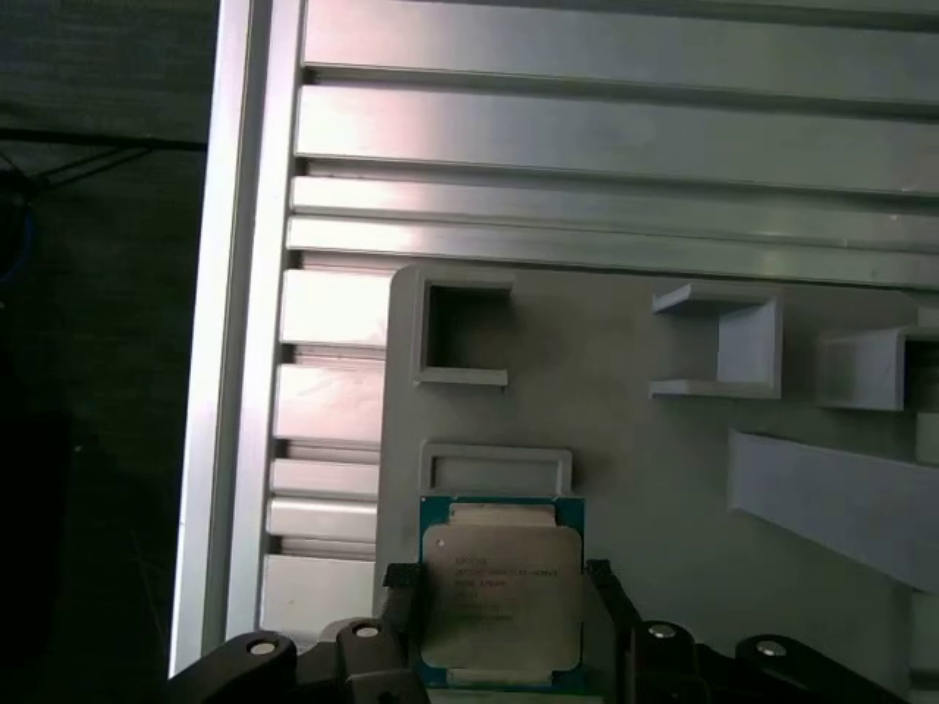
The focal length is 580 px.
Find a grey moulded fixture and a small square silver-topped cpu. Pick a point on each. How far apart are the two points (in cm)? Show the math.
Grey moulded fixture: at (744, 314), depth ≈ 21.5 cm
Small square silver-topped cpu: at (503, 580), depth ≈ 15.2 cm
Difference across the image ≈ 11.9 cm
Depth difference = 21.5 - 15.2 = 6.3 cm
Straight-line distance = √(difference across the image² + depth difference²) = √(11.9² + 6.3²) = 13.5 cm
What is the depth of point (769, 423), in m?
0.236
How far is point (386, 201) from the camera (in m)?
0.247
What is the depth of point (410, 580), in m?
0.146
